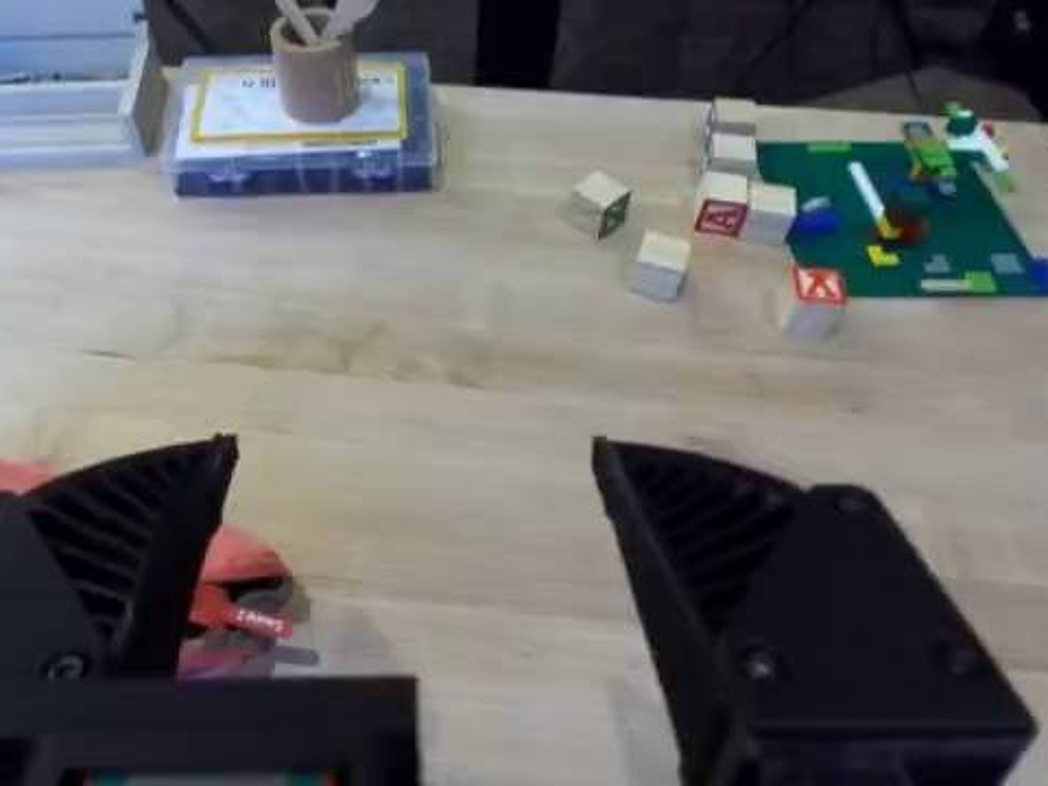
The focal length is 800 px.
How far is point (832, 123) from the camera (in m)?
0.637
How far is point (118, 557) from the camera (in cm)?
13.6
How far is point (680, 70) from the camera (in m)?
2.063
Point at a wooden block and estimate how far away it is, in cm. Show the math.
Pixel: (599, 199)
Edge pixels: (581, 231), (614, 181)
Apparent size = √((614 - 581)² + (231 - 181)²) = 60 px
Actual size ≈ 3.9 cm
Distance = focal length × actual size / apparent size = 800 × 3.9 / 60 = 52.0 cm
